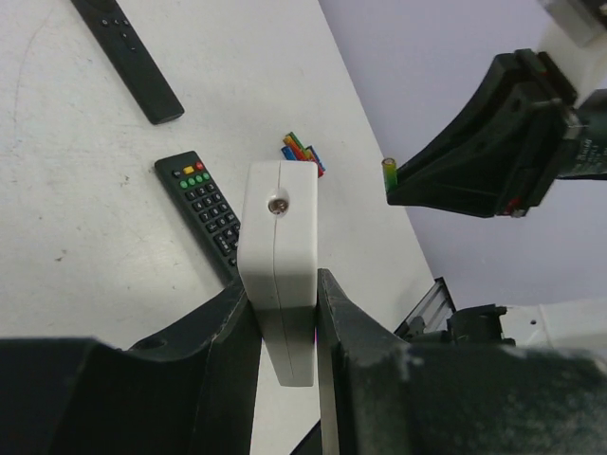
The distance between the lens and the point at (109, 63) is 12.4 inches.
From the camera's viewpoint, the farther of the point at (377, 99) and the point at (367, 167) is the point at (377, 99).
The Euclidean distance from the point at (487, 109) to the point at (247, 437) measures 9.6 inches.
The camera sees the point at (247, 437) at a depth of 4.3 inches.
